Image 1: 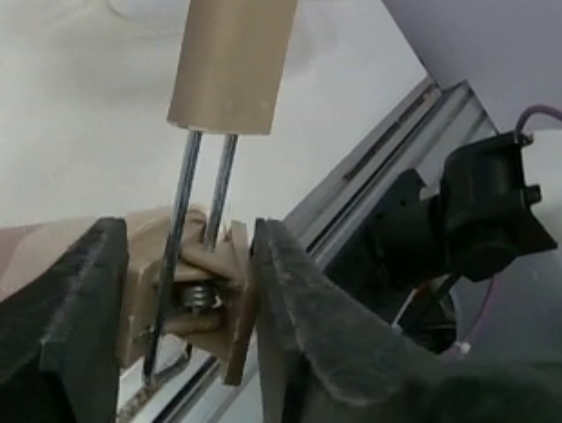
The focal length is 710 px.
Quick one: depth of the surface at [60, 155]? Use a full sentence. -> Relative to the camera, the surface at [60, 155] sits at a depth of 0.417 m.
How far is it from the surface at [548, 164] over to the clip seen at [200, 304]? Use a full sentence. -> Measured in 3D, the distance from the surface at [548, 164] to the clip seen at [200, 304] is 0.419 m.
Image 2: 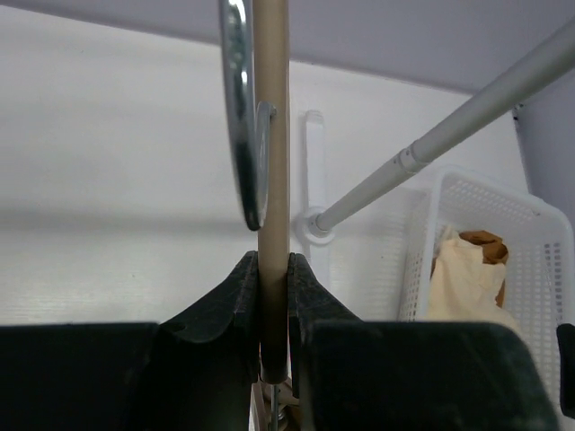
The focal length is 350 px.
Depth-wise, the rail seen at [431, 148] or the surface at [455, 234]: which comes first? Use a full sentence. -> Between the rail seen at [431, 148] and the surface at [455, 234], the lens is nearest to the rail seen at [431, 148].
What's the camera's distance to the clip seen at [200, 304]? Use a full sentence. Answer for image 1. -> The camera is separated from the clip seen at [200, 304] by 0.127 m.
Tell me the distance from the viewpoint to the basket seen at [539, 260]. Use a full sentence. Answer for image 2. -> Seen from the camera, the basket seen at [539, 260] lies at a depth of 0.564 m.
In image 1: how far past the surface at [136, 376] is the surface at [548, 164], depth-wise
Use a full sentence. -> The additional distance from the camera to the surface at [548, 164], beyond the surface at [136, 376], is 0.409 m.
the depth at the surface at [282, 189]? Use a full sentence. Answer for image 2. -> The surface at [282, 189] has a depth from the camera of 0.112 m.
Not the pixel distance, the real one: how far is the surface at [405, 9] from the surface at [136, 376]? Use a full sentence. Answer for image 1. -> From the surface at [405, 9] to the surface at [136, 376] it is 0.778 m.
